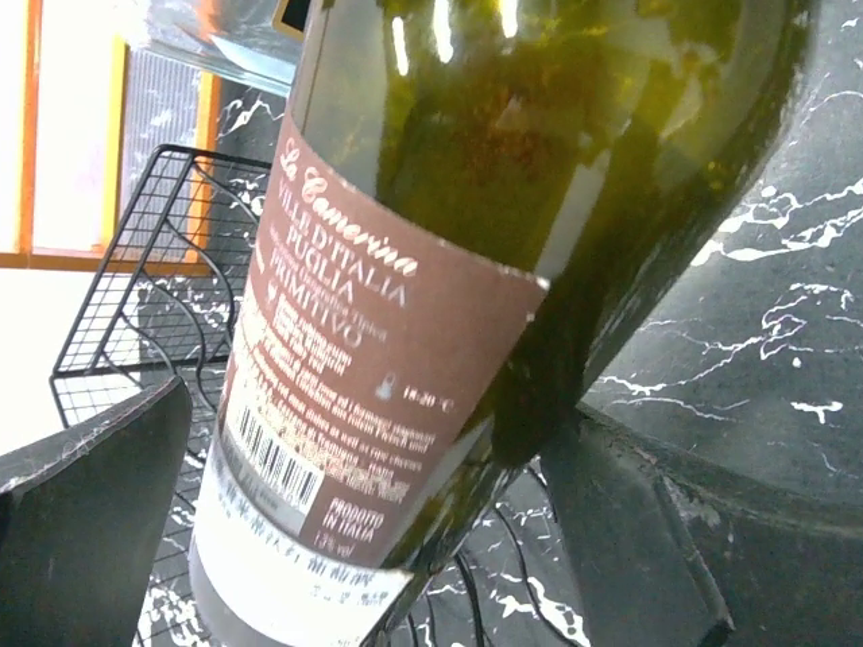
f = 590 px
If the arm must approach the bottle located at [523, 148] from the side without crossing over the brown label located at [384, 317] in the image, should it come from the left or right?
right
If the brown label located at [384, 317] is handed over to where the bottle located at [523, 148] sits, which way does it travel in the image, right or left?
right
